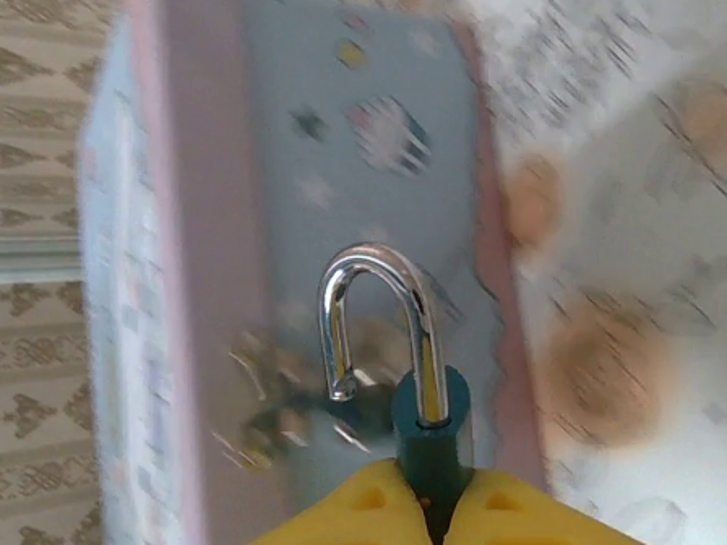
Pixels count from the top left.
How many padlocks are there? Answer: There is one padlock.
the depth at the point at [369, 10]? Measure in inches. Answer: 5.5 in
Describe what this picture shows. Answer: A yellow gripper holds an open padlock with a shiny metal shackle in front of a blurry pale blue and pink patterned box on a floral surface.
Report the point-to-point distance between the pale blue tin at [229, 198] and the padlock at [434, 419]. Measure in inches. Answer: 2.2 in
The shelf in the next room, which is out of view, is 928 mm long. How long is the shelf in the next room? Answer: The shelf in the next room is 928 mm long.
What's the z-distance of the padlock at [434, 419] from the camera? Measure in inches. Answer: 3.3 in
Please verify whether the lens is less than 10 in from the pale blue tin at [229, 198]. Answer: yes
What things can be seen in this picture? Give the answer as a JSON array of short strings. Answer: ["open padlock", "yellow gripper fingers", "pale blue and pink patterned box", "white surface with a floral pattern", "beige patterned backdrop"]
